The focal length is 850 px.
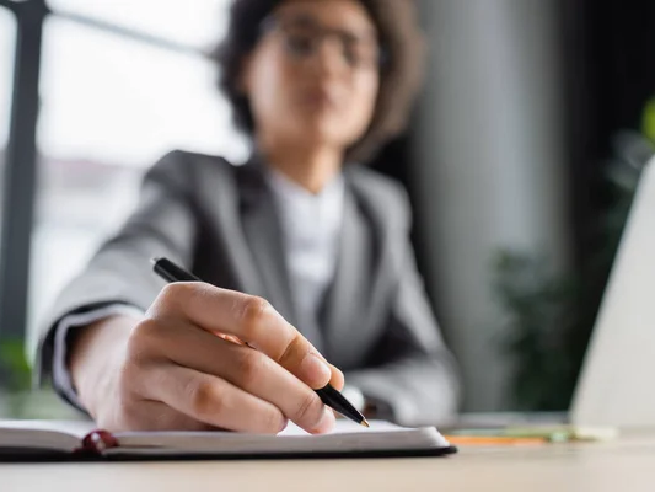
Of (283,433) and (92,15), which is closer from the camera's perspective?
(283,433)

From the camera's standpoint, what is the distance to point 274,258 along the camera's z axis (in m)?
1.29

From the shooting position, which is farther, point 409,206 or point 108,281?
point 409,206

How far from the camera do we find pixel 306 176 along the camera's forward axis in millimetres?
1570

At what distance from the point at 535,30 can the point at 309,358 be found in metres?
3.06

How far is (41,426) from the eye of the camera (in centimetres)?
49

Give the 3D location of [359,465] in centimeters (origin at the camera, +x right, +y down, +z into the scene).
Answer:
(2, 11, 41)

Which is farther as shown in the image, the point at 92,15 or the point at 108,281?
the point at 92,15

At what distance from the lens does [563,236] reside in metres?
3.21

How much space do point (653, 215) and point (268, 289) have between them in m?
0.51

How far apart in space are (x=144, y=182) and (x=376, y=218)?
554mm

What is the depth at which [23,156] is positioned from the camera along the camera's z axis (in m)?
2.57

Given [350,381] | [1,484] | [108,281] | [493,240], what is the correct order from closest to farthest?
[1,484], [108,281], [350,381], [493,240]

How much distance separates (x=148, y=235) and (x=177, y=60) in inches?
66.5

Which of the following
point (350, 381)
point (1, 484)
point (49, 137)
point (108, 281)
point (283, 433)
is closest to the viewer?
point (1, 484)

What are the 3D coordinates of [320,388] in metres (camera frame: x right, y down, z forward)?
(0.00, 0.09, 0.51)

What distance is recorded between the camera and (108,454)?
0.44m

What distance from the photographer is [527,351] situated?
2.79 meters

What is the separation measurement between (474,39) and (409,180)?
0.61 metres

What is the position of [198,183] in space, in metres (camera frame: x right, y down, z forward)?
(-0.20, -0.10, 1.32)

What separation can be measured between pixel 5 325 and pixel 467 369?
1.59m

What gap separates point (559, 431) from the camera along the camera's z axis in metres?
0.73

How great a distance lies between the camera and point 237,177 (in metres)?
1.41
